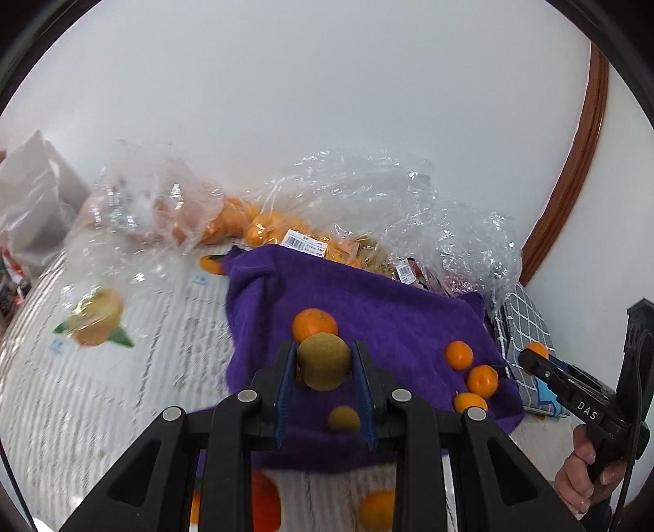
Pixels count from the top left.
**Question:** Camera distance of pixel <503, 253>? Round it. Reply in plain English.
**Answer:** Relative to the camera, pixel <503, 253> sits at a depth of 33 centimeters.

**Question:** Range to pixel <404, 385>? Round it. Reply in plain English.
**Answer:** Measured from the camera, pixel <404, 385> is 23 centimeters away.

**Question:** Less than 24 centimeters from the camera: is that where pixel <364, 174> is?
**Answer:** no

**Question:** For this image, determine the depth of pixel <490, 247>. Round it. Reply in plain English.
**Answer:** Measured from the camera, pixel <490, 247> is 34 centimeters away.

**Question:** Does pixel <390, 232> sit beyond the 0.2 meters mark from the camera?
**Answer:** yes

